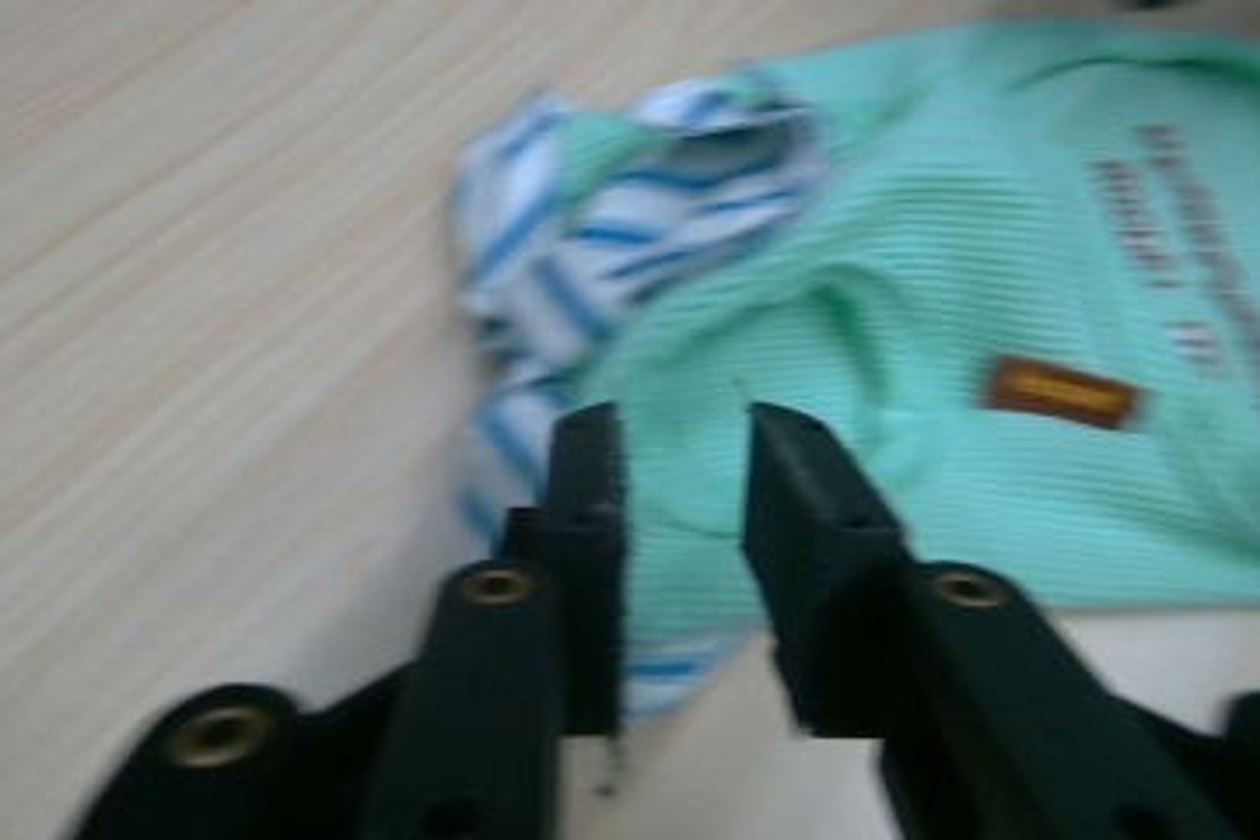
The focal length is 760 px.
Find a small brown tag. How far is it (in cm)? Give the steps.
Position in the image: (1034, 386)
Endpoints: (992, 380), (1134, 405)
Apparent size = sqrt((1134 - 992)^2 + (405 - 380)^2) = 144 px
Actual size: about 3.0 cm
Depth = focal length * actual size / apparent size = 760 * 3.0 / 144 = 15.8 cm
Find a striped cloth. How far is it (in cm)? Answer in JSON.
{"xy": [715, 183], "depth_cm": 16.0}
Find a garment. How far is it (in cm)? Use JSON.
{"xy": [1076, 208], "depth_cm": 18.6}
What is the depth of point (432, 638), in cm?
6.4
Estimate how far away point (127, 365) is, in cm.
16.8
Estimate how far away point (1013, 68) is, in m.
0.202
